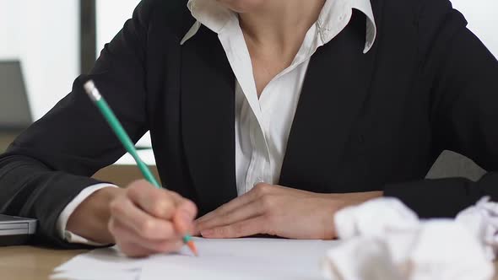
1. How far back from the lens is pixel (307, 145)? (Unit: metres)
1.379m
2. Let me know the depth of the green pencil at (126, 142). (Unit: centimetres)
107.3cm
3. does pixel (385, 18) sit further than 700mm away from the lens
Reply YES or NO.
YES
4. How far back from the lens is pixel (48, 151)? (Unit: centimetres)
140.4cm
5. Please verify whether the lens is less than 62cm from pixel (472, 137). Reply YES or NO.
NO
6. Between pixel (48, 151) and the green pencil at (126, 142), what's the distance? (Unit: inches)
13.9in
